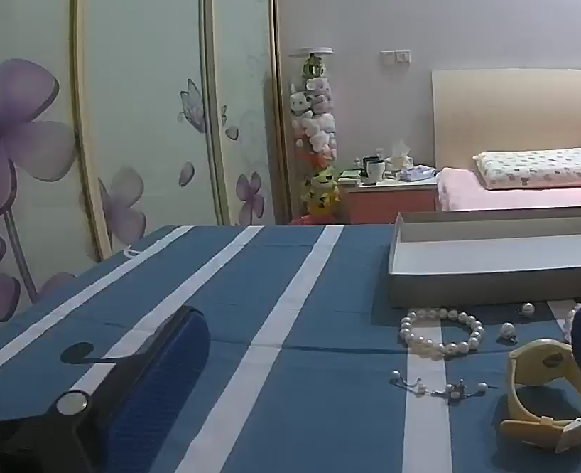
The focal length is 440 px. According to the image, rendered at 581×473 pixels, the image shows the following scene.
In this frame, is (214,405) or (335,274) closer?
(214,405)

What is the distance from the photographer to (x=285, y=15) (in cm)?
232.3

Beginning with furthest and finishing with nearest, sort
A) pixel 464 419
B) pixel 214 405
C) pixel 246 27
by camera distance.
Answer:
pixel 246 27 → pixel 214 405 → pixel 464 419

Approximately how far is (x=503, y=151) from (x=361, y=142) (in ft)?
2.630

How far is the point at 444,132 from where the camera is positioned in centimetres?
220.9

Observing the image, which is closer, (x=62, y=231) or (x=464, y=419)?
(x=464, y=419)

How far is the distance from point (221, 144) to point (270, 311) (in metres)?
1.444

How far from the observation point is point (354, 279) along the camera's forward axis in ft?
1.549

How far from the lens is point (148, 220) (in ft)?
4.342

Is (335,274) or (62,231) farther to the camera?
(62,231)

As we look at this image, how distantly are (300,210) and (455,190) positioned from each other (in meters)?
0.957

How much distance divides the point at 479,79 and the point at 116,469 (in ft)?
7.980

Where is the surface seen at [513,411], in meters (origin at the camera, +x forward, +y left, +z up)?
(0.216, -0.123, -0.106)

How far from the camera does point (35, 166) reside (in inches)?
32.56

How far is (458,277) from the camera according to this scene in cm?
36.6

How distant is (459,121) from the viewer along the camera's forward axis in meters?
2.171

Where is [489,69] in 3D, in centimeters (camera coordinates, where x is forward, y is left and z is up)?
(209.0, -107.1, 91.8)

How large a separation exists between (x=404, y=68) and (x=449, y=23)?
371 millimetres

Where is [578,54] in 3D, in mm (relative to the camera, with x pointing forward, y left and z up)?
(1905, -1586, 1019)

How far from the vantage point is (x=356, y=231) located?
2.050ft

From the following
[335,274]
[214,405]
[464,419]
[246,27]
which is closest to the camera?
[464,419]

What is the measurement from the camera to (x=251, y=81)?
6.772 ft

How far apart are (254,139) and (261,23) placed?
64.4 centimetres
